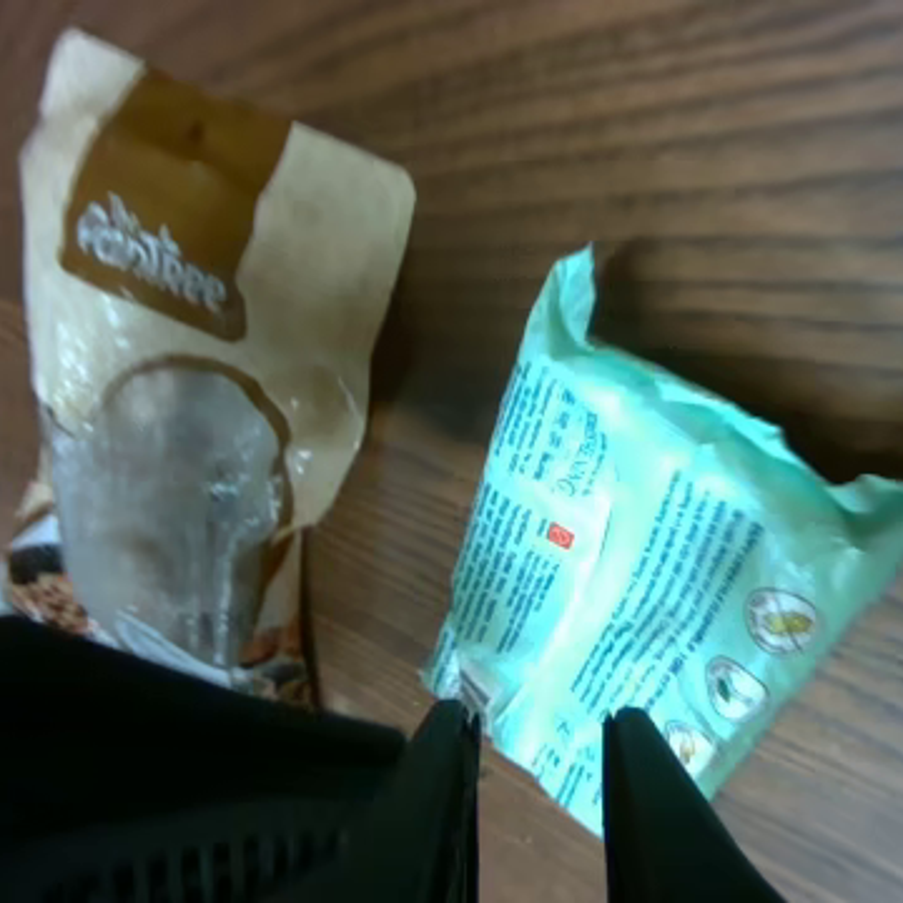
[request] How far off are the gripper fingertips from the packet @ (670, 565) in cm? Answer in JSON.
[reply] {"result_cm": 5.1}
